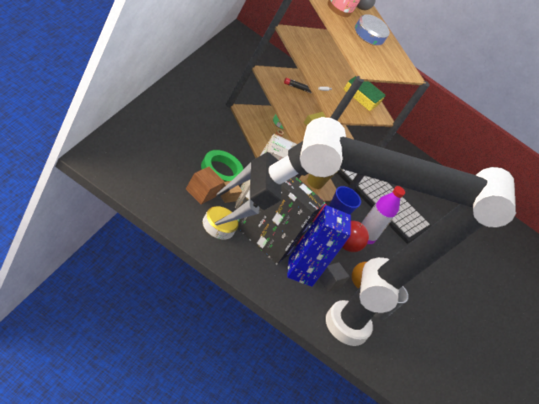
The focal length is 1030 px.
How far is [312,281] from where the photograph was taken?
2.555m

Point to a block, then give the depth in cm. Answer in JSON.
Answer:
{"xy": [205, 185], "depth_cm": 256.5}

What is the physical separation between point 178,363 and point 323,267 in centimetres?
89.8

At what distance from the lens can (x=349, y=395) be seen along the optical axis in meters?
3.459

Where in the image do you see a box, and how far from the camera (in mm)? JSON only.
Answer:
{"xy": [319, 246], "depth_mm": 2471}

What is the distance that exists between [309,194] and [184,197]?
32.6 cm

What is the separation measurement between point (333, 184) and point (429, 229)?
0.624 metres

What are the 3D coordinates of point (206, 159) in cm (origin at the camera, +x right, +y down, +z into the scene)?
(-16.4, -11.1, 268.5)

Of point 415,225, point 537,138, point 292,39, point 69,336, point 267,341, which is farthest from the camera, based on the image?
point 537,138

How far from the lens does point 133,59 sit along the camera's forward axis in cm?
251.0

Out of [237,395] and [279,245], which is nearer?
[279,245]

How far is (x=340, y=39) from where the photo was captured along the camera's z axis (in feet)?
8.316

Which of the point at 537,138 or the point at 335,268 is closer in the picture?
the point at 335,268

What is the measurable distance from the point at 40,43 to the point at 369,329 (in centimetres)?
209.2

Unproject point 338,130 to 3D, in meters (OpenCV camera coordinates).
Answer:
(0.148, -0.153, 2.188)

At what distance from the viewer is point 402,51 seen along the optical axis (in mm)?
2627

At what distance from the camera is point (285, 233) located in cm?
251.1

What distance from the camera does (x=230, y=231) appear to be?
2.525 meters

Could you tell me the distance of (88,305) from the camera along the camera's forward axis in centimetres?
323.4
